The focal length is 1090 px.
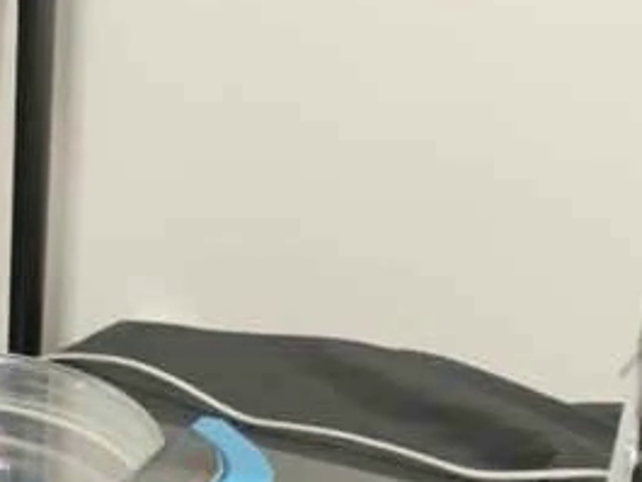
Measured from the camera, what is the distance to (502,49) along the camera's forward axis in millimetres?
645

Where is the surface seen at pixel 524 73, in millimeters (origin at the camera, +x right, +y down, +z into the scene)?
(113, -93, 646)

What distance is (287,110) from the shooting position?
694 mm

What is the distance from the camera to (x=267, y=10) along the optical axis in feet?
2.224

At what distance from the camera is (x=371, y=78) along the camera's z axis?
0.672 meters

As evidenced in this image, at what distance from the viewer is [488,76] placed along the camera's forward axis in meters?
0.652

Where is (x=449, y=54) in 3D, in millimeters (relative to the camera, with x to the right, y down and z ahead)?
(72, -106, 655)

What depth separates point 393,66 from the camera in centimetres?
66.6

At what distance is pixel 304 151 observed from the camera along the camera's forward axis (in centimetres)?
69.9

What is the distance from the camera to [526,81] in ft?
2.122

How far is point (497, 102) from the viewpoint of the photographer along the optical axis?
655 millimetres
